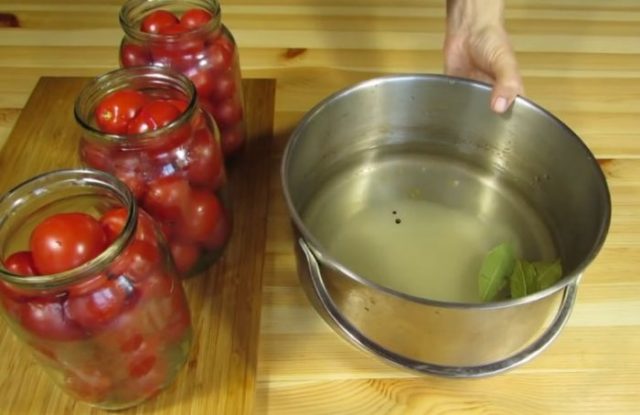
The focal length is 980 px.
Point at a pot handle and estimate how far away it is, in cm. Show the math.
Location: (424, 366)
Edge pixels: (320, 310), (544, 348)
Size in the image = √((544 - 320)² + (348 - 310)²) = 227 px
Physical size ≈ 16.5 cm
Distance = focal length × physical size / size in the image = 980 × 16.5 / 227 = 71.2 cm
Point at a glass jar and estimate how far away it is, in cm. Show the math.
Location: (164, 164)
Edge pixels: (110, 72), (218, 256)
Size in the image = √((218 - 110)² + (256 - 72)²) = 213 px
Physical size ≈ 15.3 cm
Distance = focal length × physical size / size in the image = 980 × 15.3 / 213 = 70.4 cm
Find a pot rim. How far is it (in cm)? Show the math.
Location: (415, 298)
Edge pixels: (283, 157), (604, 238)
Size in the image = √((604 - 283)² + (238 - 157)²) = 331 px
Physical size ≈ 22.1 cm
Distance = focal length × physical size / size in the image = 980 × 22.1 / 331 = 65.4 cm
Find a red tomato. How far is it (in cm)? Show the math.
Location: (66, 242)
Edge pixels: (33, 253), (101, 229)
Size in the image = √((101 - 33)² + (253 - 229)²) = 72 px
Physical size ≈ 4.4 cm
Distance = focal length × physical size / size in the image = 980 × 4.4 / 72 = 59.9 cm
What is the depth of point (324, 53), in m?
0.994
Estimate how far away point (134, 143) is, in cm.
67.0
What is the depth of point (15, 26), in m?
1.024
